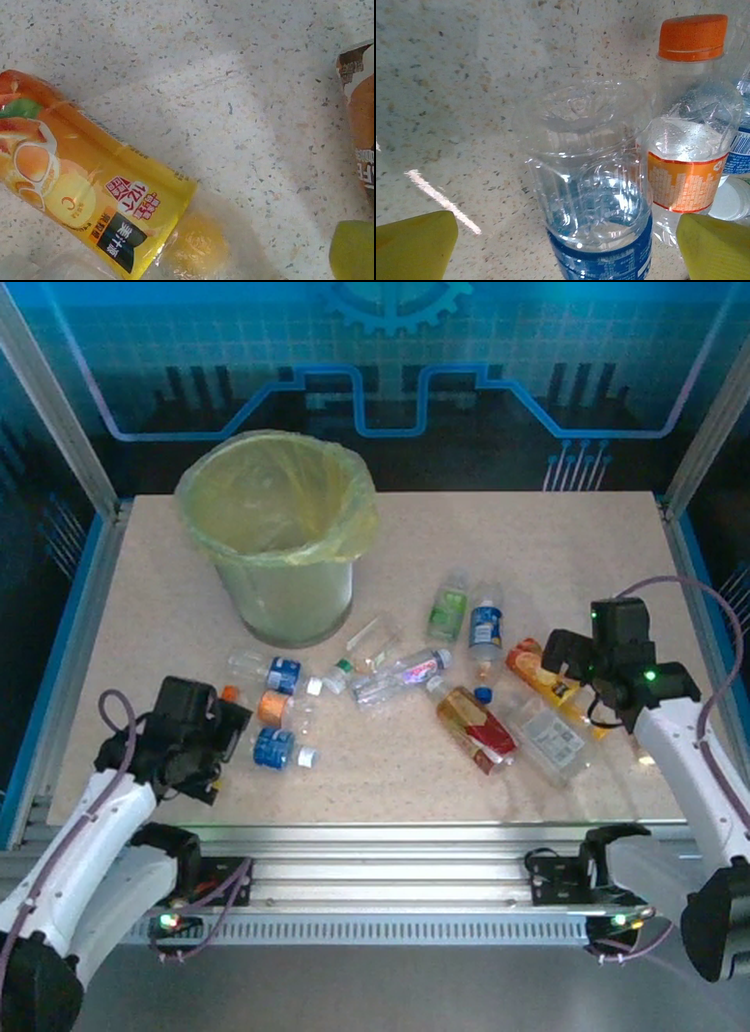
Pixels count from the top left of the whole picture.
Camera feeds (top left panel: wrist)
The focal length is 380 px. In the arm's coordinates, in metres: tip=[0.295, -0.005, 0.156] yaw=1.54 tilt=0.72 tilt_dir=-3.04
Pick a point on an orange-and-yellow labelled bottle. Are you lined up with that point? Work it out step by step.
Orange-and-yellow labelled bottle: at (72, 183)
Spot straight below the gripper: (163, 221)
Offset right in the image ≈ -0.045 m
Offset up in the image ≈ 0.018 m
Image right, in the arm's axes = (cos(yaw), sin(yaw)) = (cos(1.54), sin(1.54)) = (0.031, 1.000)
Image up, in the arm's axes = (-sin(yaw), cos(yaw)) = (-1.000, 0.031)
Move = offset right × image right + offset up × image up = -0.045 × (0.031, 1.000) + 0.018 × (-1.000, 0.031) = (-0.019, -0.044) m
Goal = tip + move = (0.295, -0.005) + (-0.019, -0.044) = (0.276, -0.049) m
Distance to move = √((-0.019)² + (-0.044)²) = 0.048 m
Lined up (within 0.02 m)? 0.048 ≥ 0.02, so no
